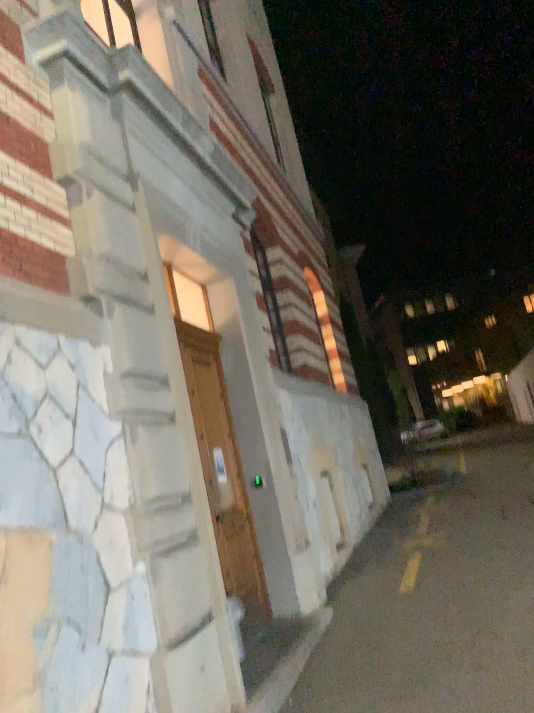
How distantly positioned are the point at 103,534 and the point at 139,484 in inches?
17.8

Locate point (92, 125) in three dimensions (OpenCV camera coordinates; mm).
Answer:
(-1196, -1535, 4082)

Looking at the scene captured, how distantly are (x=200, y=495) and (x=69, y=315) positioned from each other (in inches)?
59.8

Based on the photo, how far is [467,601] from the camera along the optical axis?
4855 millimetres

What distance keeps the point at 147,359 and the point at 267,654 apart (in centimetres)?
230

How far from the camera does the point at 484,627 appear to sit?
4.36 m

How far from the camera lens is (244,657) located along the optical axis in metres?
4.18

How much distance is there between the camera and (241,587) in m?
4.56

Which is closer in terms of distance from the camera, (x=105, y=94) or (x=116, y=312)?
(x=116, y=312)

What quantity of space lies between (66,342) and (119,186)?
146 centimetres

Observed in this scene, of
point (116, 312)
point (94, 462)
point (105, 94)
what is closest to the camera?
point (94, 462)

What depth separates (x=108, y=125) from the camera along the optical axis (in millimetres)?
4219

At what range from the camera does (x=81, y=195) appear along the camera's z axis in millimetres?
3807

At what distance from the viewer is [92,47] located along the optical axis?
13.4 feet

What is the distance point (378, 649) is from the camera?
4344 millimetres

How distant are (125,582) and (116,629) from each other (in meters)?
0.25

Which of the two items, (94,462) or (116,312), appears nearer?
(94,462)

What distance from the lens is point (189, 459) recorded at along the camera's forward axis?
3969 mm

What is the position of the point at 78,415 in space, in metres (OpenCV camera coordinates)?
(-0.99, 0.35, 3.11)

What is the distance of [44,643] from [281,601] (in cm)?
279

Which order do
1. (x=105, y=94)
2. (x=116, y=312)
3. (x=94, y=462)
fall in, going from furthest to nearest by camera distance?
(x=105, y=94)
(x=116, y=312)
(x=94, y=462)

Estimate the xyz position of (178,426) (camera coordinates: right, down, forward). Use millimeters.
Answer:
(-580, 511, 3928)
